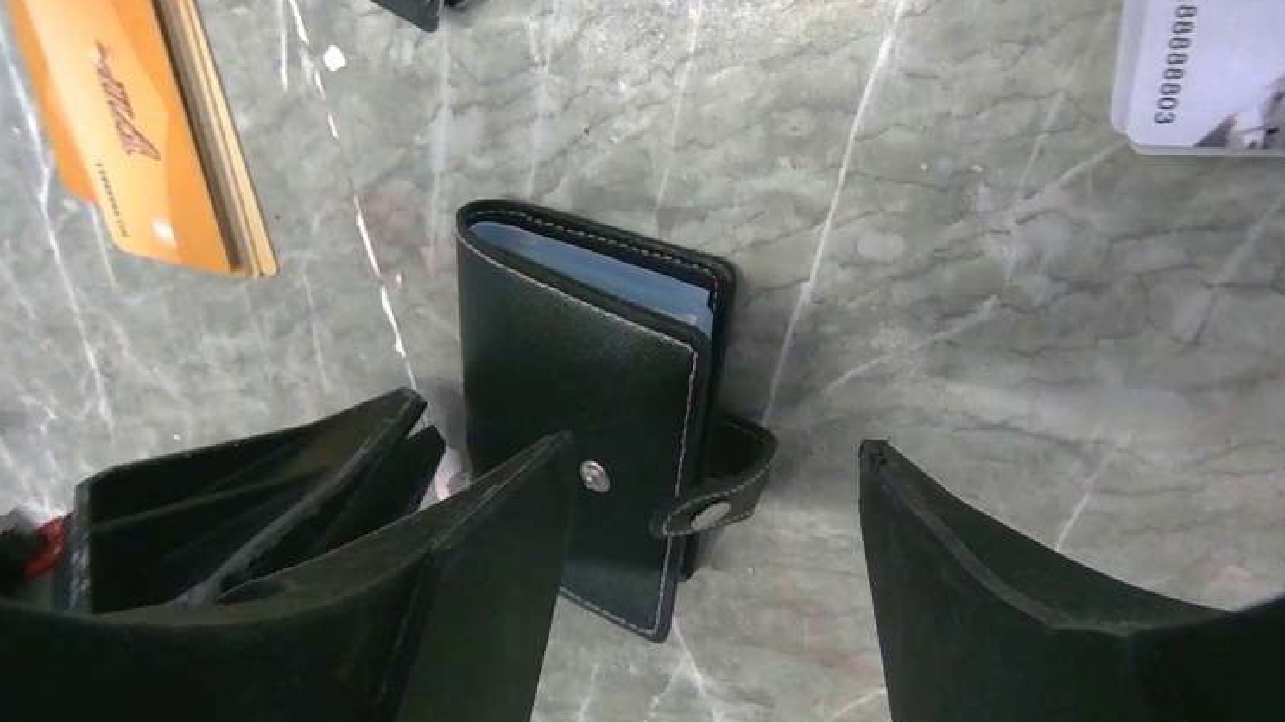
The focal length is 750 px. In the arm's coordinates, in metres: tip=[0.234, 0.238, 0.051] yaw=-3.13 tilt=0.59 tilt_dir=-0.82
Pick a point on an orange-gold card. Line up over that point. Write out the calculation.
Orange-gold card: pixel (94, 14)
Going straight down, the gripper lands at: (787, 367)
Offset right in the picture ≈ -0.207 m
Offset up in the picture ≈ 0.077 m
Picture right, in the arm's axes = (cos(yaw), sin(yaw)) = (cos(-3.13), sin(-3.13)) = (-1.000, -0.012)
Picture up, in the arm's axes = (-sin(yaw), cos(yaw)) = (0.012, -1.000)
Move = offset right · picture right + offset up · picture up = -0.207 · (-1.000, -0.012) + 0.077 · (0.012, -1.000) = (0.208, -0.075) m
Goal = tip + move = (0.234, 0.238) + (0.208, -0.075) = (0.442, 0.163) m
Distance to move = √(0.208² + (-0.075)²) = 0.221 m
Lined up to begin with (within 0.02 m)? 0.221 ≥ 0.02, so no
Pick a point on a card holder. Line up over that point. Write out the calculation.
Card holder: pixel (591, 368)
Going straight down, the gripper lands at: (787, 367)
Offset right in the picture ≈ -0.039 m
Offset up in the picture ≈ 0.003 m
Picture right, in the arm's axes = (cos(yaw), sin(yaw)) = (cos(-3.13), sin(-3.13)) = (-1.000, -0.012)
Picture up, in the arm's axes = (-sin(yaw), cos(yaw)) = (0.012, -1.000)
Move = offset right · picture right + offset up · picture up = -0.039 · (-1.000, -0.012) + 0.003 · (0.012, -1.000) = (0.039, -0.003) m
Goal = tip + move = (0.234, 0.238) + (0.039, -0.003) = (0.273, 0.235) m
Distance to move = √(0.039² + (-0.003)²) = 0.039 m
Lined up to begin with (within 0.02 m)? 0.039 ≥ 0.02, so no
